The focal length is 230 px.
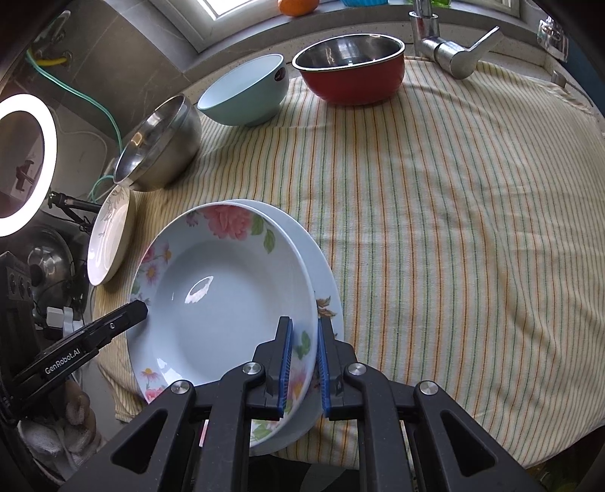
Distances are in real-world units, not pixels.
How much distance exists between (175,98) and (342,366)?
0.354 m

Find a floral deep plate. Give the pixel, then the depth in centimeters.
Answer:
[223, 298], 16.5 centimeters

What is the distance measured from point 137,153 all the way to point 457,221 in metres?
0.395

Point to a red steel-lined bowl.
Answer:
(349, 66)

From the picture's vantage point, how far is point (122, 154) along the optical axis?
9.43 inches

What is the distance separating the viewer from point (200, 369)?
0.160m

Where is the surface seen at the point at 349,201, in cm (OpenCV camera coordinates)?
(3.4, -4.6, 16.9)

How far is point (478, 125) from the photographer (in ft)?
0.468

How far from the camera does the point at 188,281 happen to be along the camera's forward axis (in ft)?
0.587

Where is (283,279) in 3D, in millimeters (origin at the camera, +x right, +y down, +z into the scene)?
(-12, 10, 138)

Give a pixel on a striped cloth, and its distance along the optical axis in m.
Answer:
(454,226), 0.138 m

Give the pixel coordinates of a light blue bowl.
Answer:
(245, 91)

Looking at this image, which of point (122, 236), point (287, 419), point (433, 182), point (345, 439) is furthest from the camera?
point (122, 236)

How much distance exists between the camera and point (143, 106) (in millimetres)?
380

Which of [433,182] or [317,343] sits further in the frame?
[433,182]

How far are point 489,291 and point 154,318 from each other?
0.871 ft

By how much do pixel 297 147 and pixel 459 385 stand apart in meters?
0.232

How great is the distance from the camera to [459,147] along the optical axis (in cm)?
14.6

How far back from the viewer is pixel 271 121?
0.748 feet

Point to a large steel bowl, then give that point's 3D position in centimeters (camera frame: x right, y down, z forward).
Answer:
[163, 147], at (-15.0, -12.3, 19.3)

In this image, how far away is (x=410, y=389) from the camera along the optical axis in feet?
0.224

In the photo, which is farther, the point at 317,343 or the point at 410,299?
the point at 410,299

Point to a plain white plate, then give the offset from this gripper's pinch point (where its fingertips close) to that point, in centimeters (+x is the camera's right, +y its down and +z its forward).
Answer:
(320,265), offset (0.9, -3.5, 0.6)
